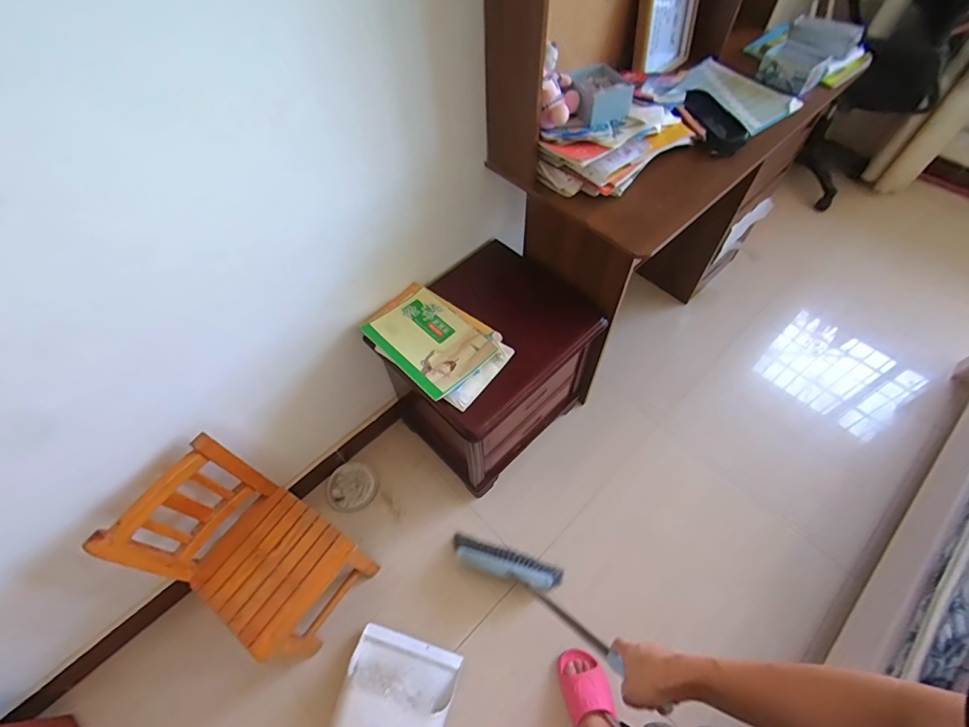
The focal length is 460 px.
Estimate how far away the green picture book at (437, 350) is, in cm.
103.1
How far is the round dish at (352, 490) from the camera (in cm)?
135.4
